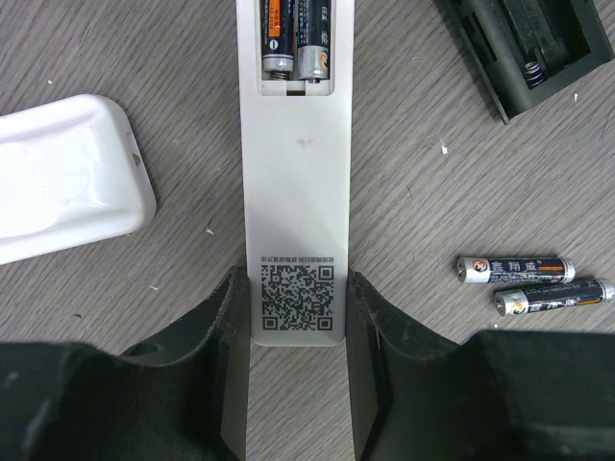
Does pixel [515, 136] lie farther from the camera than pixel [260, 116]? -> Yes.
What's the depth to pixel [232, 49]? Tell me briefly. -> Maybe 0.132m.
How far back from the lens is pixel [432, 206]? Tell me briefly. -> Close to 0.145m.
